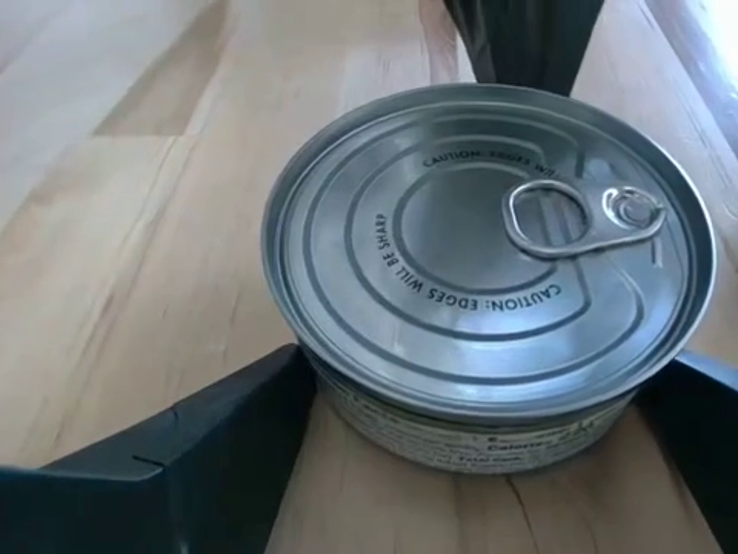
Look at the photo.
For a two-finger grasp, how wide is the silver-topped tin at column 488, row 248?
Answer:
7.7 centimeters
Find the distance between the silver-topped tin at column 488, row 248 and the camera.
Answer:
8.8 centimeters
